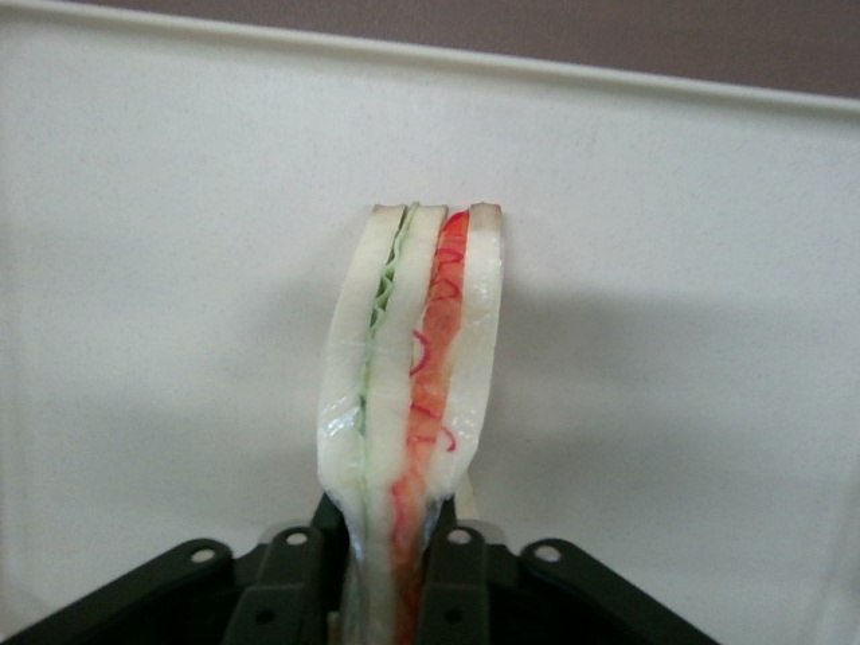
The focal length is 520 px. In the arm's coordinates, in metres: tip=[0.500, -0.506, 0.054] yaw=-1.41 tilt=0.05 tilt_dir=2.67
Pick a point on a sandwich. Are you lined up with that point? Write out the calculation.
Sandwich: pixel (414, 390)
Going straight down, the gripper lands at: (395, 496)
Gap right in the image ≈ 0.008 m
Gap up in the image ≈ 0.041 m
Image right, in the arm's axes = (cos(yaw), sin(yaw)) = (cos(-1.41), sin(-1.41)) = (0.160, -0.987)
Image up, in the arm's axes = (-sin(yaw), cos(yaw)) = (0.987, 0.160)
Move = gap right · image right + gap up · image up = 0.008 · (0.160, -0.987) + 0.041 · (0.987, 0.160) = (0.042, -0.001) m
Target = tip + move = (0.500, -0.506) + (0.042, -0.001) = (0.542, -0.507) m
Distance to move = √(0.042² + (-0.001)²) = 0.042 m
Lined up (within 0.02 m)? 0.042 ≥ 0.02, so no
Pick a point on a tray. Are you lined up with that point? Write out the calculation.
Tray: pixel (161, 268)
Going straight down, the gripper lands at: (395, 496)
Gap right in the image ≈ -0.092 m
Gap up in the image ≈ 0.069 m
Image right, in the arm's axes = (cos(yaw), sin(yaw)) = (cos(-1.41), sin(-1.41)) = (0.160, -0.987)
Image up, in the arm's axes = (-sin(yaw), cos(yaw)) = (0.987, 0.160)
Move = gap right · image right + gap up · image up = -0.092 · (0.160, -0.987) + 0.069 · (0.987, 0.160) = (0.053, 0.102) m
Target = tip + move = (0.500, -0.506) + (0.053, 0.102) = (0.553, -0.404) m
Distance to move = √(0.053² + 0.102²) = 0.115 m
Lined up (within 0.02 m)? 0.115 ≥ 0.02, so no
